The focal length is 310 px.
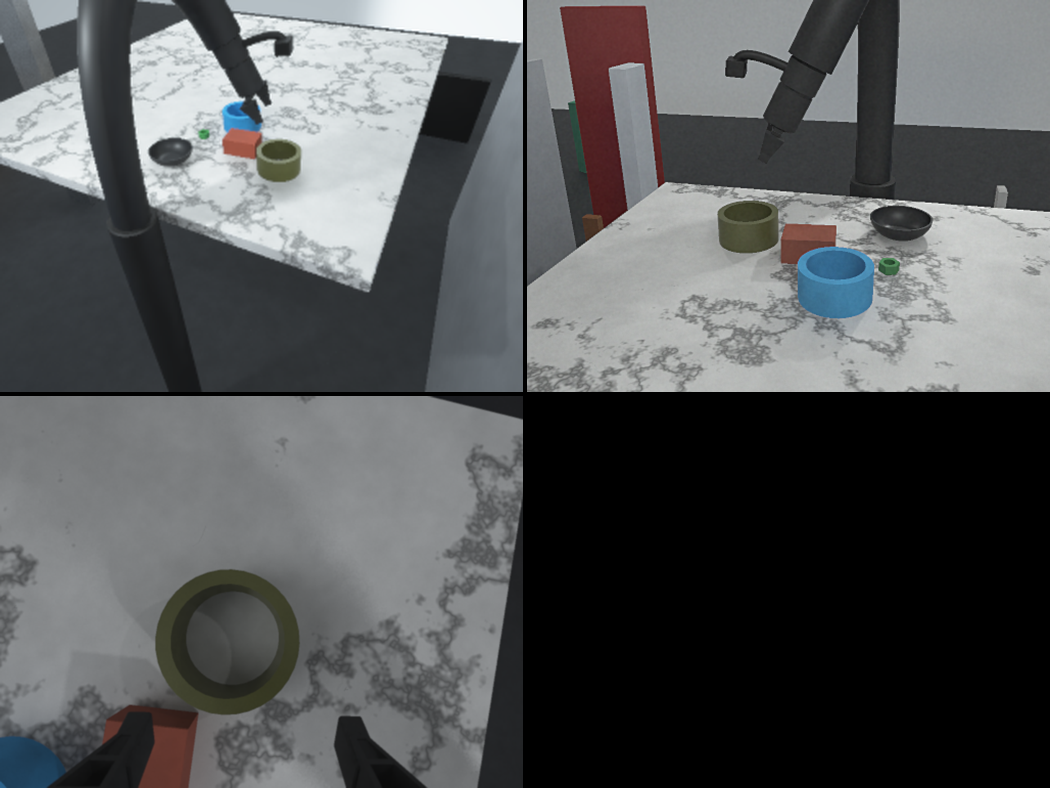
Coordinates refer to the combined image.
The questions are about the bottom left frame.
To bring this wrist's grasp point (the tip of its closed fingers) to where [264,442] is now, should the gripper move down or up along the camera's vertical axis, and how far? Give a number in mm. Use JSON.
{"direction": "up", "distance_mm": 182}

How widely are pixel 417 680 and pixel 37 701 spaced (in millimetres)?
307

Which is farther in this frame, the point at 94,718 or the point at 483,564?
the point at 483,564

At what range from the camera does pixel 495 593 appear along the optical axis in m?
0.262

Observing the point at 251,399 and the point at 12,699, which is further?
the point at 251,399

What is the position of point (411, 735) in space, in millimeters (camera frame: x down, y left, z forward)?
(116, -121, 248)

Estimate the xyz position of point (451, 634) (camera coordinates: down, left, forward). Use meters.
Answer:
(0.035, -0.159, 0.257)

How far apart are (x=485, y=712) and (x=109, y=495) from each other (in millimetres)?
363

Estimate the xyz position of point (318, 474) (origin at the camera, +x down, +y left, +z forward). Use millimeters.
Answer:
(-104, -50, 269)

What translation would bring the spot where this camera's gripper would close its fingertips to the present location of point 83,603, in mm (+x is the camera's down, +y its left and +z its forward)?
(-41, 141, 140)

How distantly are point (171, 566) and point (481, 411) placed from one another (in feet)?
1.026

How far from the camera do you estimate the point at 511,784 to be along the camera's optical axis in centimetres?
111.8

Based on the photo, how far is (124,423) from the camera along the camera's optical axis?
0.885ft

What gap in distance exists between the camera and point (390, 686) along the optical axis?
9.89 inches

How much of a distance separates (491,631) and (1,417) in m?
0.459

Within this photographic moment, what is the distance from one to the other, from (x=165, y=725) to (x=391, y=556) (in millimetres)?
221

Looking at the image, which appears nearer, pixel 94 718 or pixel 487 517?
pixel 94 718

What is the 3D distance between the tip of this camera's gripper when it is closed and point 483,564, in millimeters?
260

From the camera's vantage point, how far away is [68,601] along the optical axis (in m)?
0.252

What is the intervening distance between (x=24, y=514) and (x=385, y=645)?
32.2 cm

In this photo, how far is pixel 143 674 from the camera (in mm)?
247

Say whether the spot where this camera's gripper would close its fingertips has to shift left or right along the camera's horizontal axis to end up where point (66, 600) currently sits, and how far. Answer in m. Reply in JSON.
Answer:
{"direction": "left", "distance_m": 0.154}

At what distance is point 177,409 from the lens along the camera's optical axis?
273 millimetres

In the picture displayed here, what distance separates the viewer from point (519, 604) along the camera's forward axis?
1.191 metres

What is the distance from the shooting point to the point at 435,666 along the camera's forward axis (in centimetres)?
25.4
